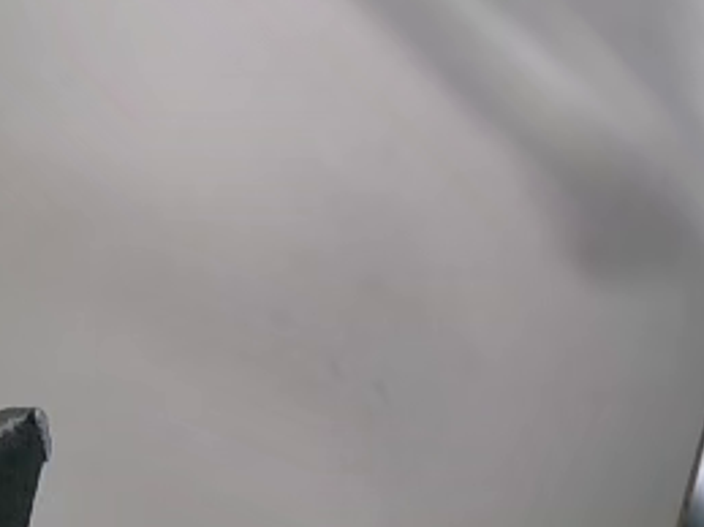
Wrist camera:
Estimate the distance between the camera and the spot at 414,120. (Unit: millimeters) 201 millimetres, roughly.
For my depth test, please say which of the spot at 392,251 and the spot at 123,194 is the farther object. The spot at 392,251 lies farther out.
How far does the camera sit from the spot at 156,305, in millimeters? 145 millimetres, roughly.
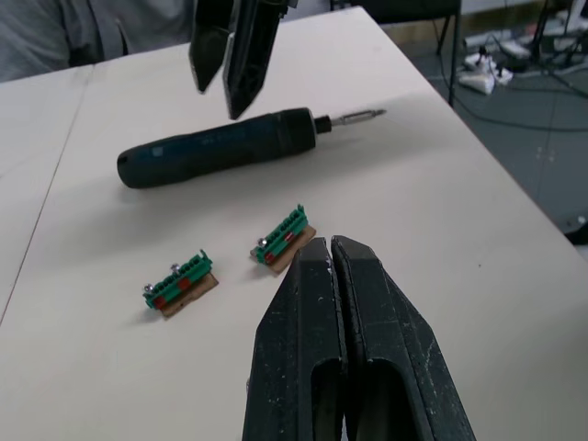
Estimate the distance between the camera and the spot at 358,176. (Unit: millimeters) 300 millimetres, roughly.
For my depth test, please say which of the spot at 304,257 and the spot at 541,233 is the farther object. The spot at 541,233 lies farther out.
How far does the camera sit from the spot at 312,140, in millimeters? 302 millimetres, roughly.
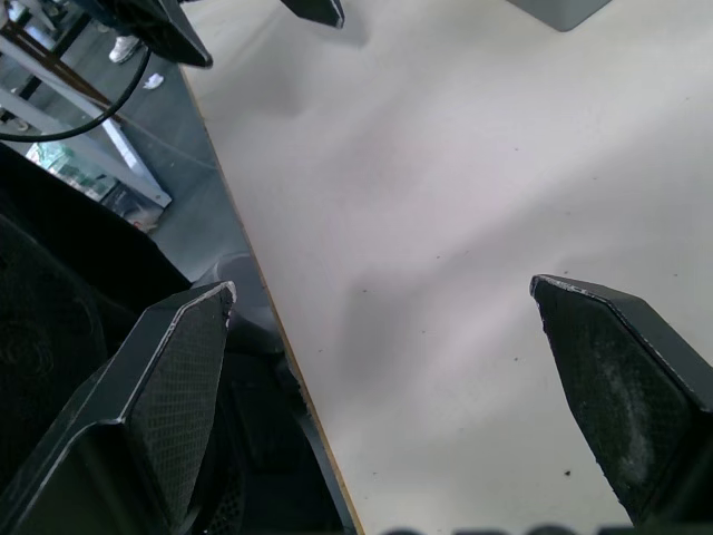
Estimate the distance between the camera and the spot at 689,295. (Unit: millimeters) 121 millimetres, roughly.
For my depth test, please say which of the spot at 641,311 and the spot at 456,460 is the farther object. The spot at 456,460 lies farther out.
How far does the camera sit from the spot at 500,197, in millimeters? 159 millimetres, roughly.
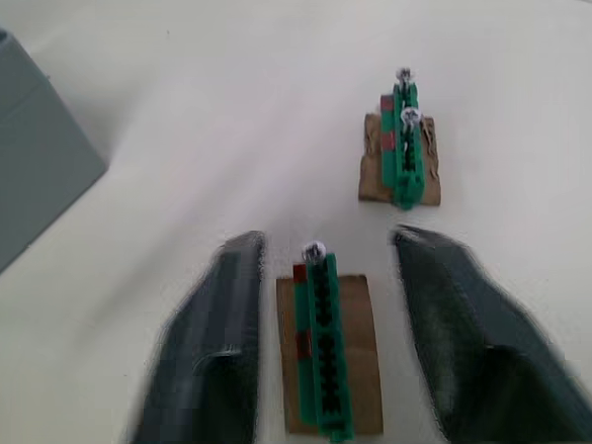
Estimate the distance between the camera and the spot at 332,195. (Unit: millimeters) 142 millimetres, roughly.
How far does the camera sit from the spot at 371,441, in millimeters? 100 millimetres, roughly.
